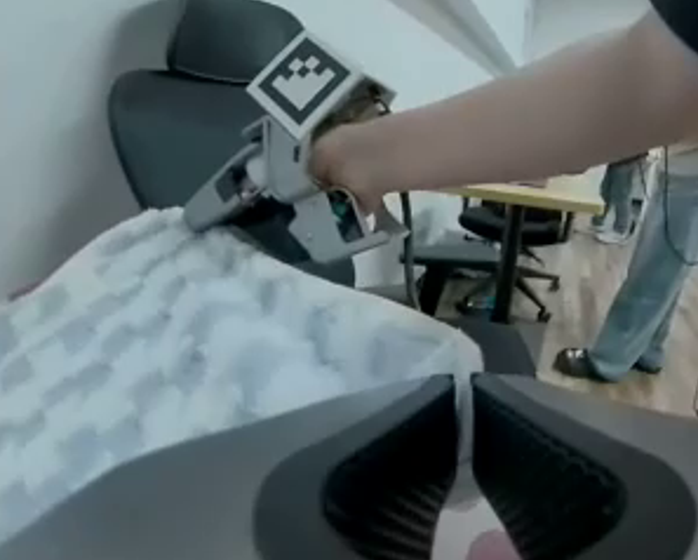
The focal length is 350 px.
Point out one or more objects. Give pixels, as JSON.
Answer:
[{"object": "towel", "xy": [106, 354]}]

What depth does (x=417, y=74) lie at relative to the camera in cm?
126.6

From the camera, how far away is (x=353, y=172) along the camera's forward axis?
24.2cm

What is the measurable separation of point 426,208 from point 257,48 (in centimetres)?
132.8

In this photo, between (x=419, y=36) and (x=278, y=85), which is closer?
(x=278, y=85)

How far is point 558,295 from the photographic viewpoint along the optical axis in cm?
174.3

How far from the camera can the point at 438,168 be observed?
0.22 meters

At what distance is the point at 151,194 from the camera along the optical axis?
37.8 cm

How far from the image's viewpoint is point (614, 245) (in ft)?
7.66

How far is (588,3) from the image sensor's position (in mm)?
2471

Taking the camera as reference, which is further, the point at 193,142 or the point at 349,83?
the point at 193,142

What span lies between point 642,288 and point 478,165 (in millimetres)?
1211

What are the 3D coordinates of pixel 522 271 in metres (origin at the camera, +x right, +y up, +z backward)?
(0.926, 0.018, -1.766)

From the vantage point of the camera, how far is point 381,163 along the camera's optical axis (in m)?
0.23

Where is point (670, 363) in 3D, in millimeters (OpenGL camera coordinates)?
(1367, -459, -1172)

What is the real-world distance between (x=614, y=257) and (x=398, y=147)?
2.71 m

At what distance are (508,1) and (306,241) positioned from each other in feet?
9.11

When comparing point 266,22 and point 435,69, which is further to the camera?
point 435,69
